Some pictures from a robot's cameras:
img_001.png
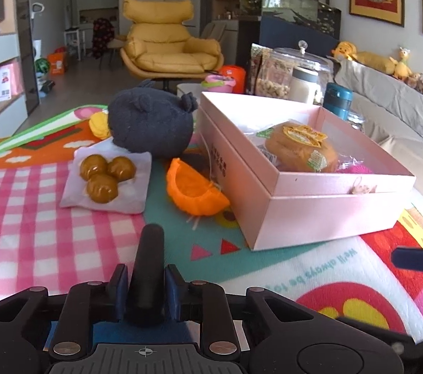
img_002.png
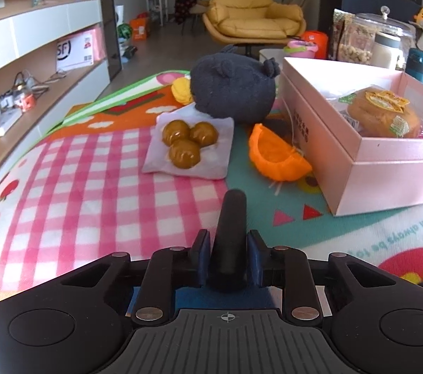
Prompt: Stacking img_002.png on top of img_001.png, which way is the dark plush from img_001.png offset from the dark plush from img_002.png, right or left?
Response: left

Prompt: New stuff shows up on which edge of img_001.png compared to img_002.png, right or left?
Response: right

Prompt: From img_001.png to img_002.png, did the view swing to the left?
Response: yes

